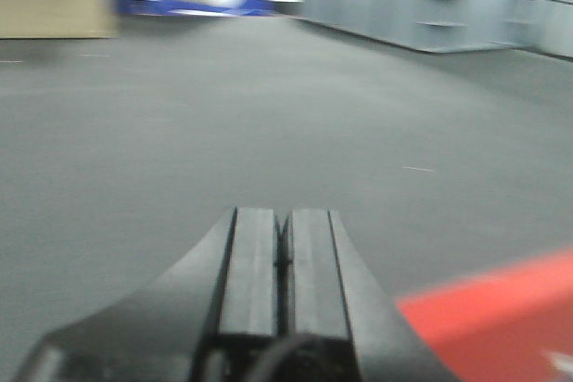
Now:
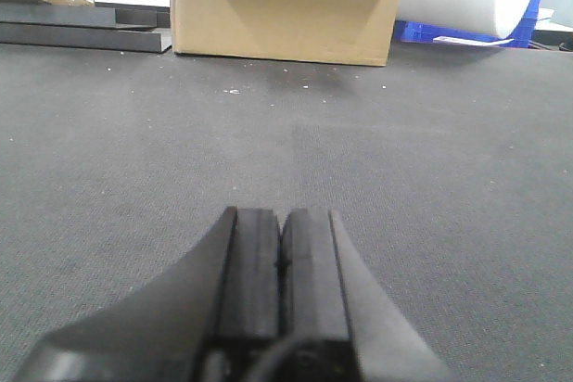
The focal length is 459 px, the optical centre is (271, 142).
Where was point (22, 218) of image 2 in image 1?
out of view
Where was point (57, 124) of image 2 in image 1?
out of view
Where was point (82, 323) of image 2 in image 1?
on the gripper
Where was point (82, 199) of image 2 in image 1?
out of view
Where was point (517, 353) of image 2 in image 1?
[154, 232]
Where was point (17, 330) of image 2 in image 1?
out of view
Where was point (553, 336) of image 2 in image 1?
[187, 216]
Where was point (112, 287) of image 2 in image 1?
out of view
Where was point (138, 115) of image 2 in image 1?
out of view
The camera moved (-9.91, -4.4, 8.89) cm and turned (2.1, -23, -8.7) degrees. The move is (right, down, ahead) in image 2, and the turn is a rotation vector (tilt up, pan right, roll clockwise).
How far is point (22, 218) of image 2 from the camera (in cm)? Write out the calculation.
Same point in image 1: out of view, so can't triangulate
Depth ~ 35.4 cm
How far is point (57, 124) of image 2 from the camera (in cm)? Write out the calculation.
Same point in image 1: out of view, so can't triangulate
Depth ~ 53.6 cm
